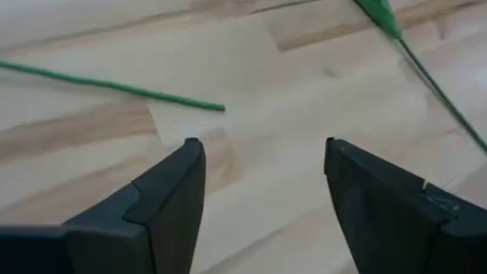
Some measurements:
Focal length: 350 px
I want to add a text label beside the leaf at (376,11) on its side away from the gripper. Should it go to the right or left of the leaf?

right

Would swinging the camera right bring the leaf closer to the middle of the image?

yes

